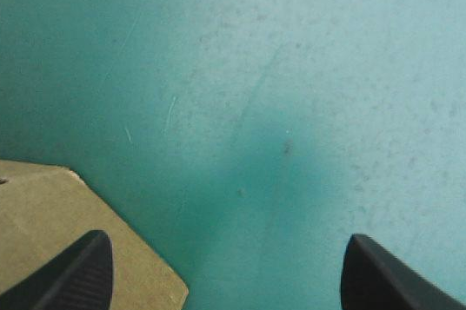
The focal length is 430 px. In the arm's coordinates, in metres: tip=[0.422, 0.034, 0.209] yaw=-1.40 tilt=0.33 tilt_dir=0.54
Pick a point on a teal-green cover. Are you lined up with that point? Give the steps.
Teal-green cover: at (310, 92)
Going straight down, the gripper lands at: (250, 194)
Gap right in the image ≈ 0.032 m
Gap up in the image ≈ 0.059 m
Image right, in the arm's axes = (cos(yaw), sin(yaw)) = (cos(-1.40), sin(-1.40)) = (0.170, -0.985)
Image up, in the arm's axes = (-sin(yaw), cos(yaw)) = (0.985, 0.170)
Move = gap right × image right + gap up × image up = 0.032 × (0.170, -0.985) + 0.059 × (0.985, 0.170) = (0.064, -0.021) m
New position = tip + move = (0.422, 0.034) + (0.064, -0.021) = (0.486, 0.013) m
Length of the move = √(0.064² + (-0.021)²) = 0.067 m
Lined up (within 0.02 m)? 0.067 ≥ 0.02, so no
